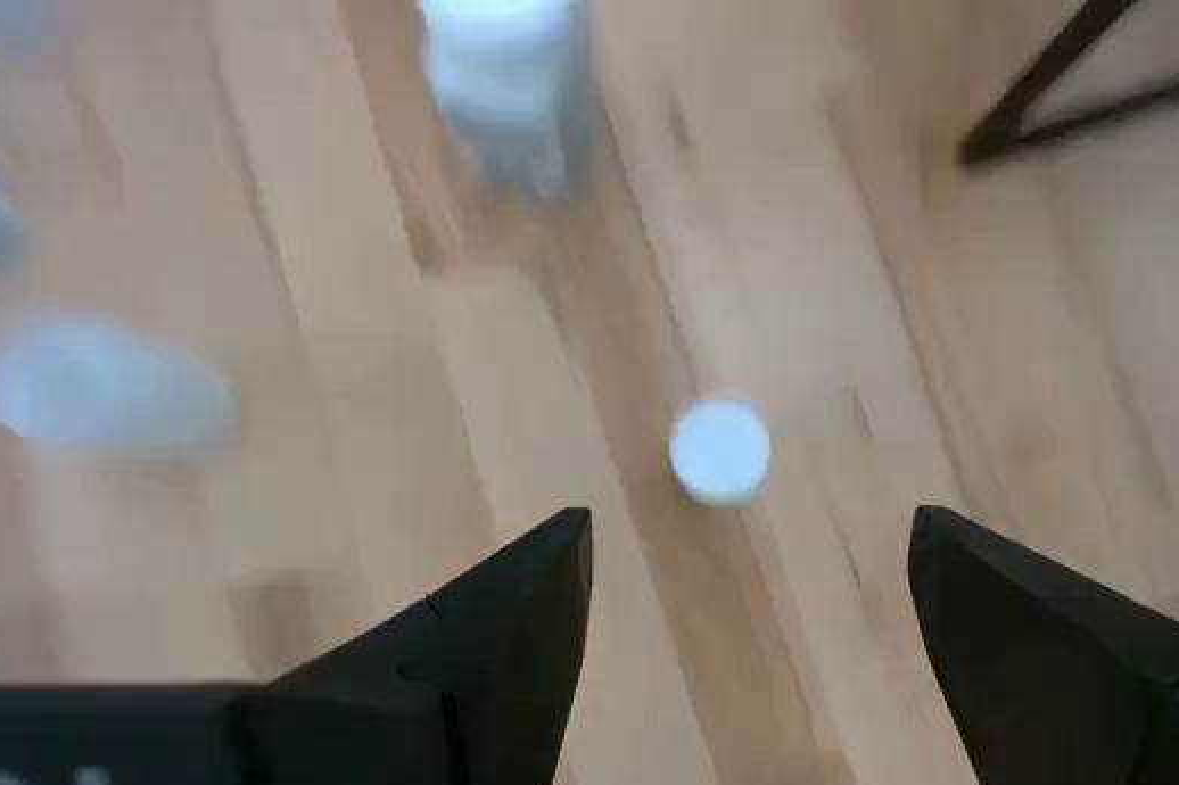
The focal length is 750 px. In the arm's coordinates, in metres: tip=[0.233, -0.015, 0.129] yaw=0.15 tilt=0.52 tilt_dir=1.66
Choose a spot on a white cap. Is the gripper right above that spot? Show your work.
White cap: pixel (720, 435)
Where the gripper would land: (703, 538)
Gap right in the image ≈ 0.001 m
Gap up in the image ≈ 0.026 m
Image right, in the arm's axes = (cos(yaw), sin(yaw)) = (cos(0.15), sin(0.15)) = (0.989, 0.149)
Image up, in the arm's axes = (-sin(yaw), cos(yaw)) = (-0.149, 0.989)
Move = gap right × image right + gap up × image up = 0.001 × (0.989, 0.149) + 0.026 × (-0.149, 0.989) = (-0.003, 0.026) m
Goal = tip + move = (0.233, -0.015) + (-0.003, 0.026) = (0.230, 0.011) m
Distance to move = √((-0.003)² + 0.026²) = 0.026 m
Lined up (within 0.02 m)? 0.026 ≥ 0.02, so no
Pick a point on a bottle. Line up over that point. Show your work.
Bottle: pixel (508, 76)
Where the gripper would land: (703, 538)
Gap right in the image ≈ -0.055 m
Gap up in the image ≈ 0.117 m
Image right, in the arm's axes = (cos(yaw), sin(yaw)) = (cos(0.15), sin(0.15)) = (0.989, 0.149)
Image up, in the arm's axes = (-sin(yaw), cos(yaw)) = (-0.149, 0.989)
Move = gap right × image right + gap up × image up = -0.055 × (0.989, 0.149) + 0.117 × (-0.149, 0.989) = (-0.072, 0.108) m
Goal = tip + move = (0.233, -0.015) + (-0.072, 0.108) = (0.161, 0.093) m
Distance to move = √((-0.072)² + 0.108²) = 0.130 m
Lined up already (within 0.02 m)? 0.130 ≥ 0.02, so no
